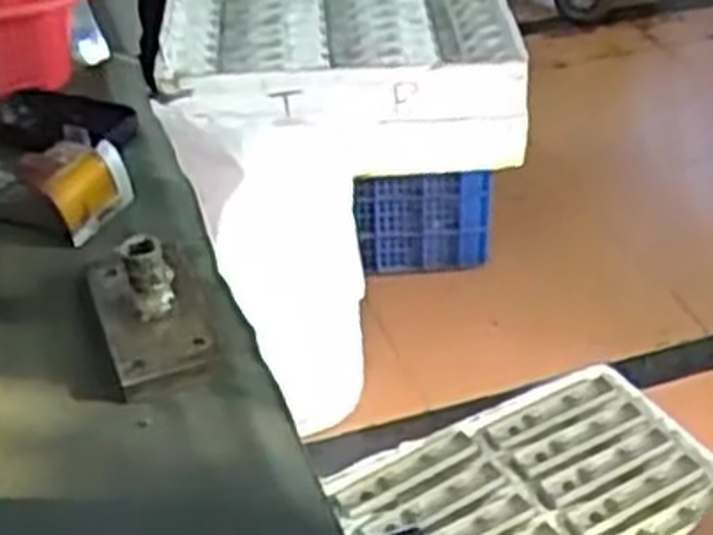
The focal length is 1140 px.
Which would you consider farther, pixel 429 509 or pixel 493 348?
pixel 493 348

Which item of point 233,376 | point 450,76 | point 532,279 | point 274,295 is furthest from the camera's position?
point 532,279

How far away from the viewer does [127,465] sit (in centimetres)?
59.9

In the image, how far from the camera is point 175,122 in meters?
1.42

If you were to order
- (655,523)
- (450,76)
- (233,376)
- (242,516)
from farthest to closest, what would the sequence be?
(450,76), (655,523), (233,376), (242,516)

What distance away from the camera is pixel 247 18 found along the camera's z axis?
1.90 meters

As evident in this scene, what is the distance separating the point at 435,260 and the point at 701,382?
1.690 feet

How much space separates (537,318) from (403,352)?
255mm

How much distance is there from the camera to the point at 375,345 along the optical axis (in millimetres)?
1722

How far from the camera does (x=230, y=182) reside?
147.1 cm

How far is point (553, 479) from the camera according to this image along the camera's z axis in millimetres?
1114

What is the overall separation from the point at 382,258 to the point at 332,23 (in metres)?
0.40

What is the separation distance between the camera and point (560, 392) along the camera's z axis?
3.935 feet

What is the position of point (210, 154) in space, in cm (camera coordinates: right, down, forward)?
(-17.7, -13.8, 142.9)

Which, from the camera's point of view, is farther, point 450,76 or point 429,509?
point 450,76

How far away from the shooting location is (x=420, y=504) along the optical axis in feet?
3.59

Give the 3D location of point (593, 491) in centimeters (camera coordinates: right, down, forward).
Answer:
(23.2, 22.0, 109.8)

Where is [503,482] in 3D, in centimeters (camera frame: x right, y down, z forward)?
(14.5, 21.2, 111.0)

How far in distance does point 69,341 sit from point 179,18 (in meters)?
1.24

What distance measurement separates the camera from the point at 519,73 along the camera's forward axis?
172.0 centimetres

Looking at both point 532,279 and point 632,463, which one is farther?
point 532,279

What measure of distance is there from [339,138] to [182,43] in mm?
325

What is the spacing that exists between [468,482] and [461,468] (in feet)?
0.06
